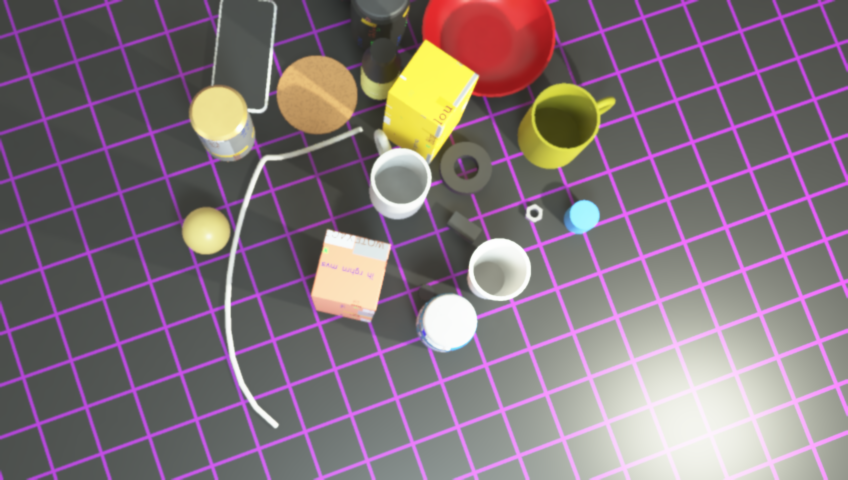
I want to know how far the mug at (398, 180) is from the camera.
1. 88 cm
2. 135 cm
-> 2.
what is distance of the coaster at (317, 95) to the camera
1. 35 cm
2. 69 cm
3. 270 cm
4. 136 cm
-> 4.
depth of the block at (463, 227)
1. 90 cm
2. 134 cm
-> 2.
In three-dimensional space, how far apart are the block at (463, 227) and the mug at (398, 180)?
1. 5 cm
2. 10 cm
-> 2.
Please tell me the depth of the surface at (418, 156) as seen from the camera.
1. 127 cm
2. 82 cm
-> 1.
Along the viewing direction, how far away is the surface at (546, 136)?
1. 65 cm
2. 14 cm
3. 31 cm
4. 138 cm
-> 4.
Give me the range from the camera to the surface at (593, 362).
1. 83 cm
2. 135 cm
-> 2.
